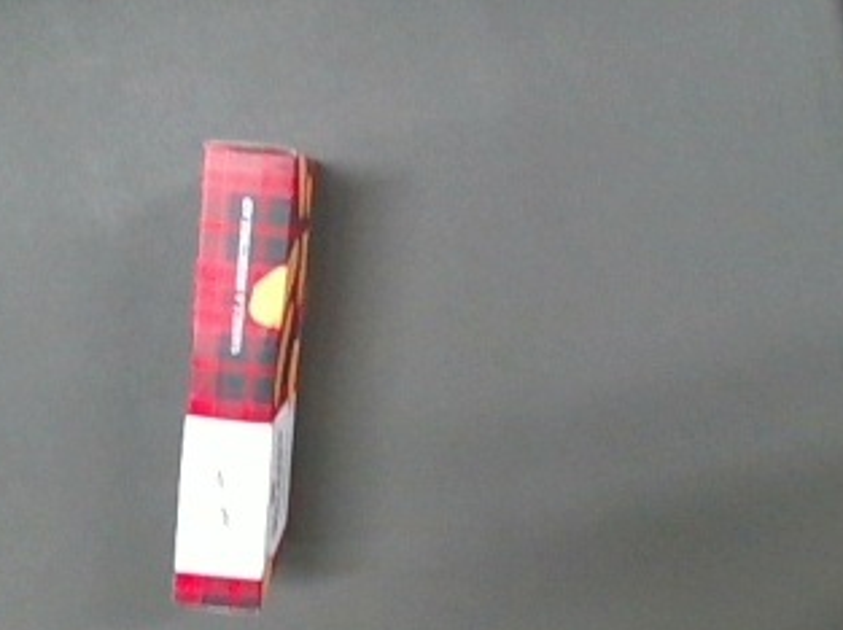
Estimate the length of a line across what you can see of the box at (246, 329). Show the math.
Actual size ~ 21.2 cm
Endpoints: (226, 605), (260, 146)
Size in the image = sqrt((260 - 226)**2 + (605 - 146)**2) = 460 px
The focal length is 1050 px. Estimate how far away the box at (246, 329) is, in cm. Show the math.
Distance = focal length * actual size / size in the image = 1050 * 21.2 / 460 = 48.4 cm
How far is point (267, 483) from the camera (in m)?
0.481
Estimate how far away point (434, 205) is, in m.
0.549
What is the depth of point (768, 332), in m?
0.561
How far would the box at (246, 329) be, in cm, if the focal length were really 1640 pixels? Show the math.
Distance = focal length * actual size / size in the image = 1640 * 21.2 / 460 = 75.6 cm
